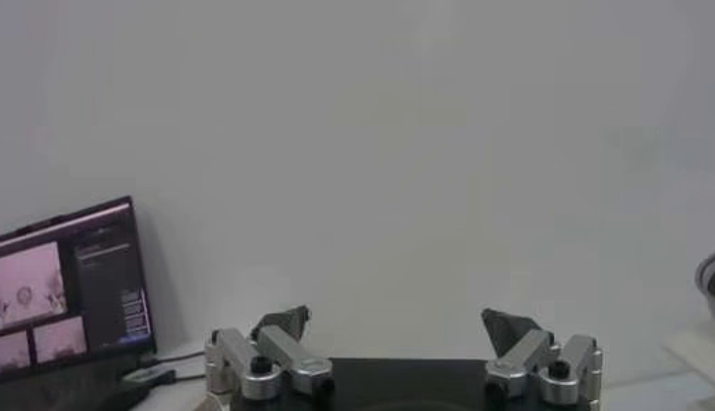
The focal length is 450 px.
How far does the camera sit from the spot at (134, 68)? 72.2 centimeters
How much distance separates the camera from the spot at (21, 228)? 75.1 centimeters
Please tell me the depth of the spot at (602, 13) as seen from the camera. 59.1 centimeters
For the spot at (79, 98) and the spot at (635, 35), whose distance to the camera is larger? the spot at (79, 98)
how far away is the spot at (435, 217) from the camera in this shot 64.9 centimeters
What distance separates the spot at (167, 287) from the camera? 73.5 centimeters
